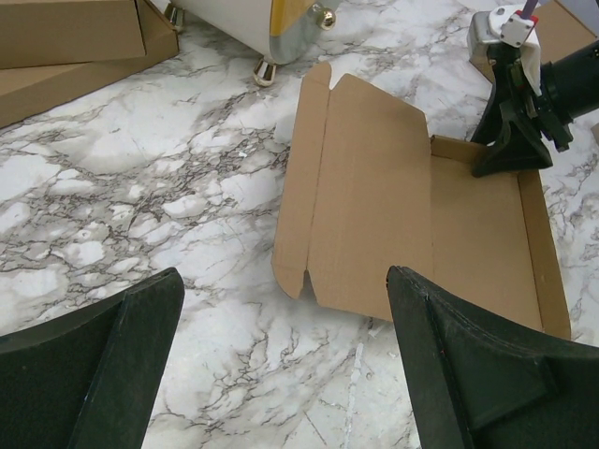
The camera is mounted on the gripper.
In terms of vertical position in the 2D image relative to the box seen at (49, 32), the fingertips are further down.
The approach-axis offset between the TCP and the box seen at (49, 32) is 250 millimetres.
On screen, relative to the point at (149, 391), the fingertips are higher.
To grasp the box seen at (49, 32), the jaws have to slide left.
